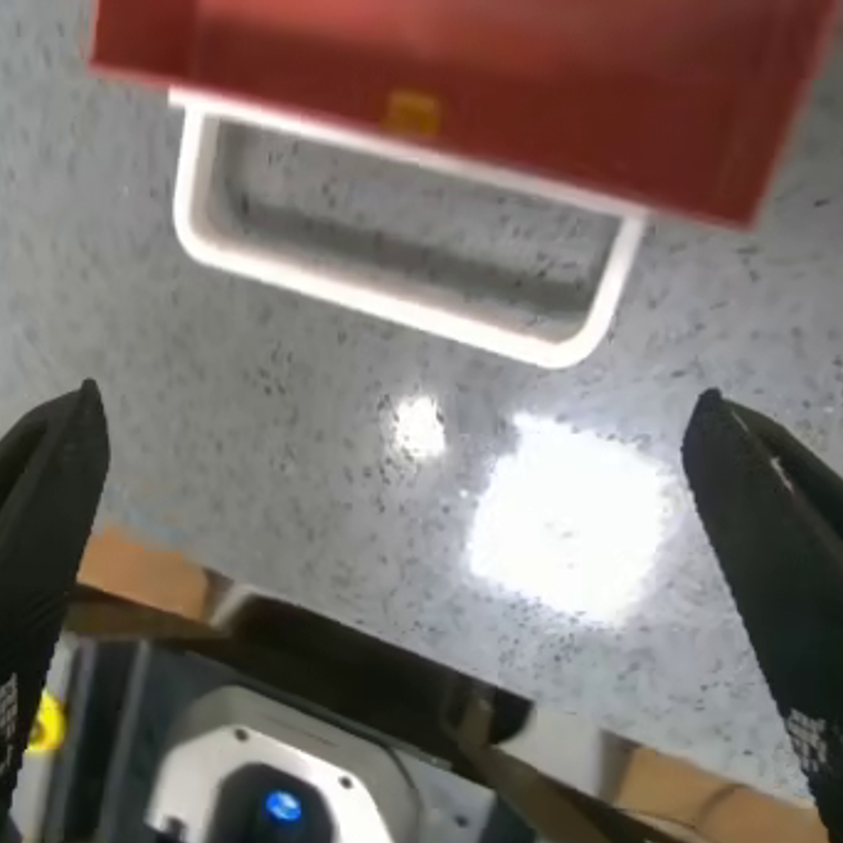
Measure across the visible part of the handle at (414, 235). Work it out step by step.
Real size ≈ 14.8 cm
Endpoints: (178, 168), (619, 294)
Apparent size = √((619 − 178)² + (294 − 168)²) = 459 px
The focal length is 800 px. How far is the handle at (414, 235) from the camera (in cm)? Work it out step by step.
Depth = focal length × real size / apparent size = 800 × 14.8 / 459 = 25.8 cm
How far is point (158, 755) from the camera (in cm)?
45.4
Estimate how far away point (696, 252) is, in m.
0.26
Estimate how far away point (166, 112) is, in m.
0.30
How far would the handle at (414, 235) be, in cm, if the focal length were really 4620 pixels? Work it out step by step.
Depth = focal length × real size / apparent size = 4620 × 14.8 / 459 = 149.0 cm
